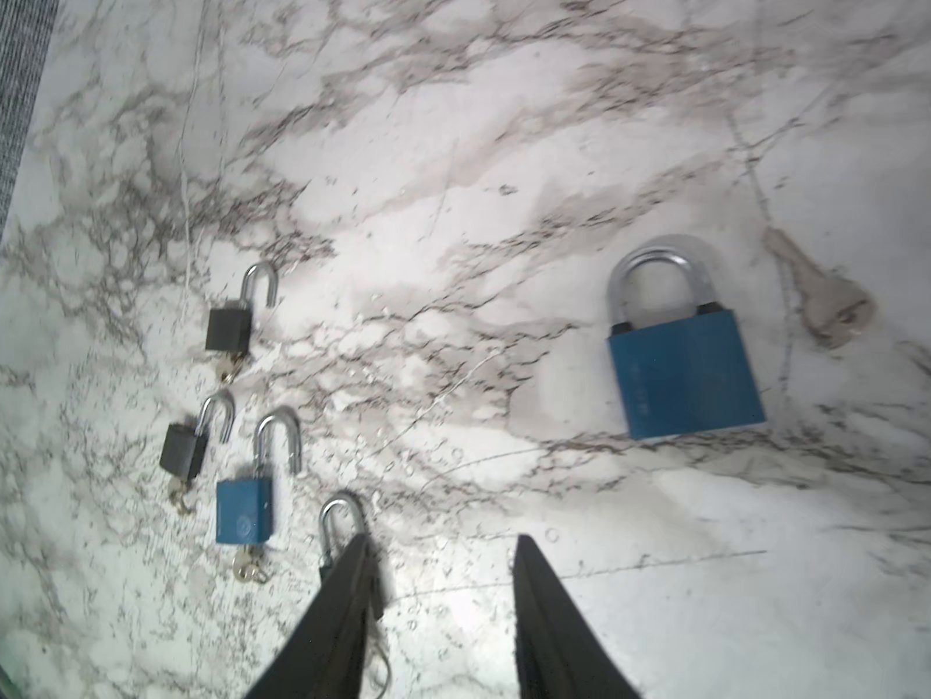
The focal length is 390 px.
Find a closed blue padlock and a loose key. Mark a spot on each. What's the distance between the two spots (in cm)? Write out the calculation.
Closed blue padlock: at (682, 374), depth ~ 14.3 cm
Loose key: at (820, 296), depth ~ 14.1 cm
Offset in the image plane ~ 5.6 cm
Depth offset = 14.3 - 14.1 = 0.2 cm
Total distance = sqrt(offset in the image plane**2 + depth offset**2) = sqrt(5.6**2 + 0.2**2) = 5.6 cm
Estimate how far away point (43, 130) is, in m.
0.474
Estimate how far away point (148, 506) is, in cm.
29.3
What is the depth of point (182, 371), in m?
0.296
